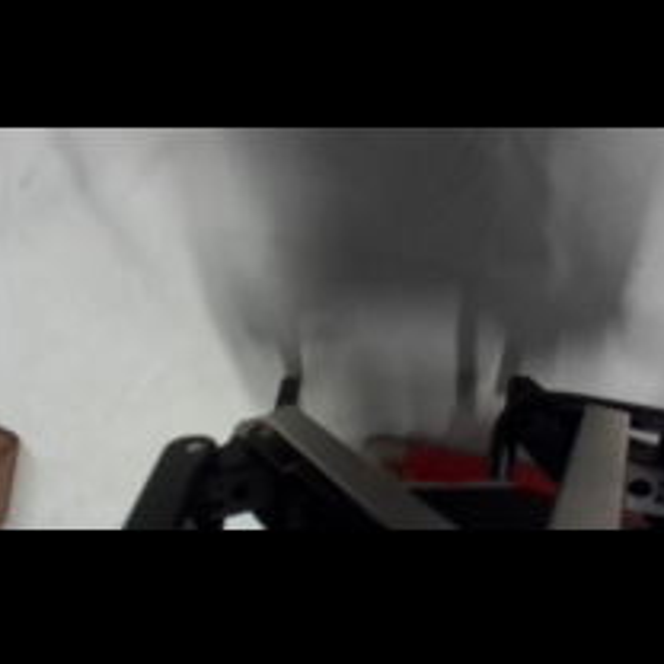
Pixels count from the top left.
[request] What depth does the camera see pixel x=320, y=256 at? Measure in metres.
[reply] 0.137 m
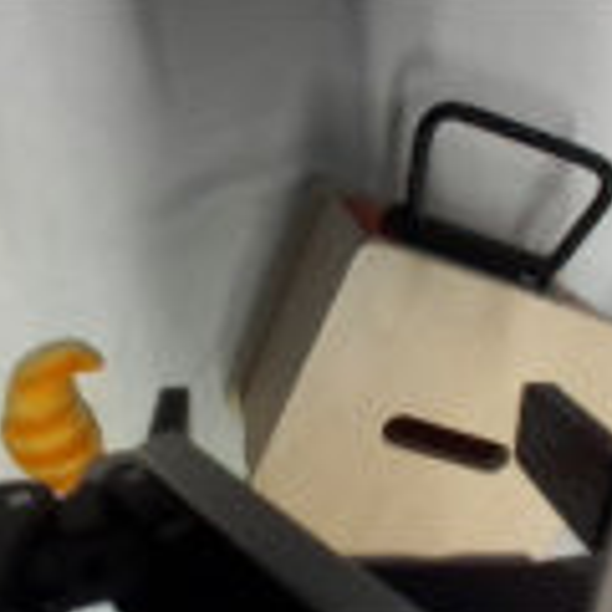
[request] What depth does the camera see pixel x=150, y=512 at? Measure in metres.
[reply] 0.095 m
